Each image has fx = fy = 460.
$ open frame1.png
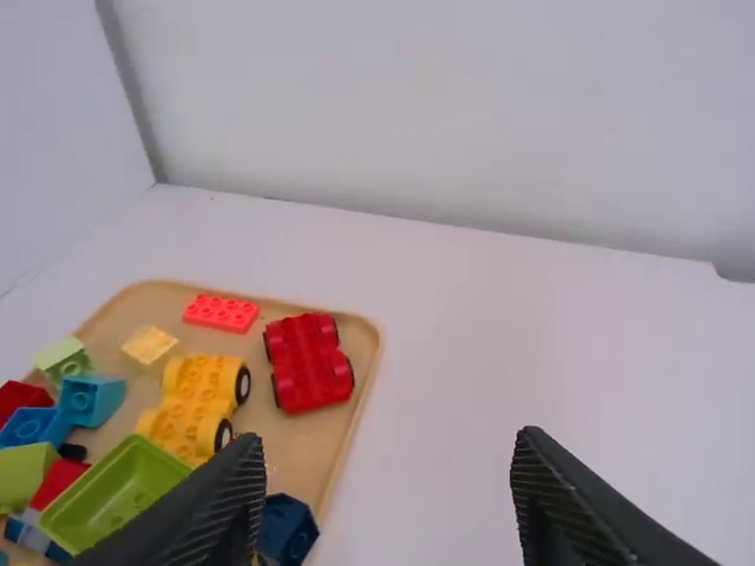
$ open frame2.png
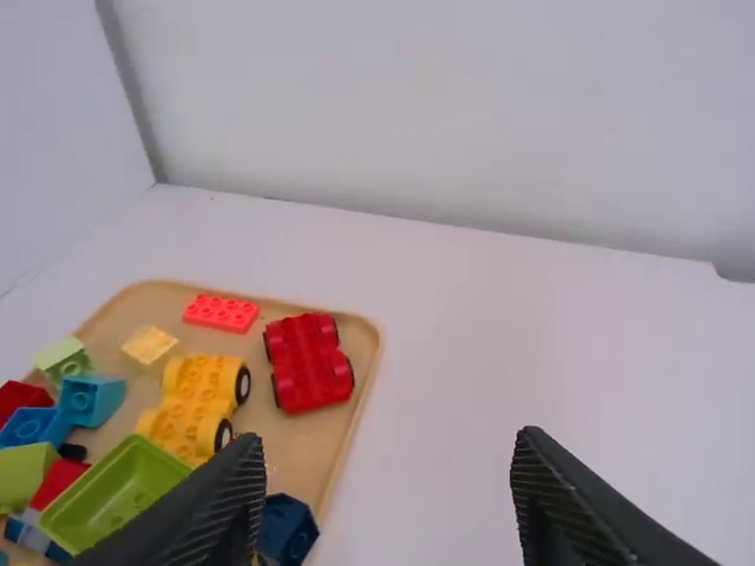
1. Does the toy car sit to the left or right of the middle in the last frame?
left
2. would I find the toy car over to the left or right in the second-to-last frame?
left
